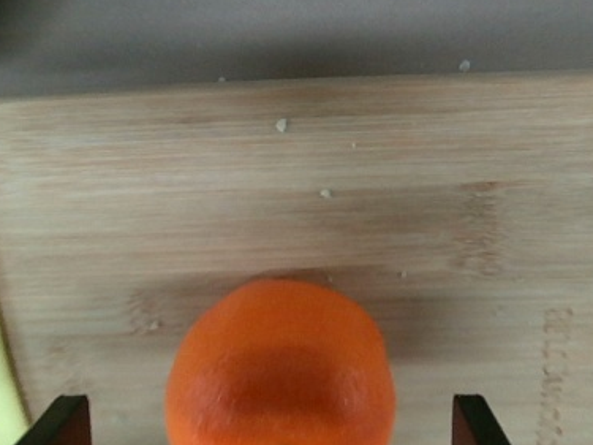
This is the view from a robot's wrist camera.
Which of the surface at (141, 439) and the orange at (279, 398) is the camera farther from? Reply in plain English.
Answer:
Between the surface at (141, 439) and the orange at (279, 398), the greater distance from the camera belongs to the surface at (141, 439).
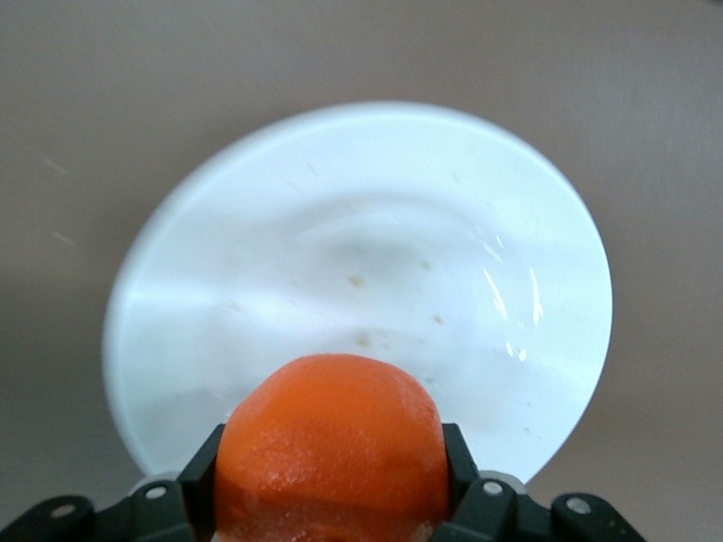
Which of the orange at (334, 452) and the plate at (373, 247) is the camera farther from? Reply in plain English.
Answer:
Between the orange at (334, 452) and the plate at (373, 247), the greater distance from the camera belongs to the plate.
